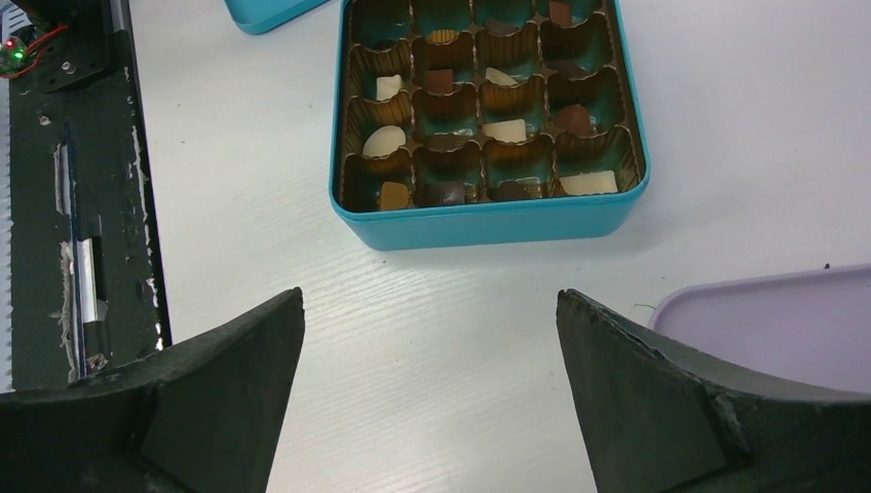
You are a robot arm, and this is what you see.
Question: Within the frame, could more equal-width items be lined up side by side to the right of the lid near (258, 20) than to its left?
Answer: yes

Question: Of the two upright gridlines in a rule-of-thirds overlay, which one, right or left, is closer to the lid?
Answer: left

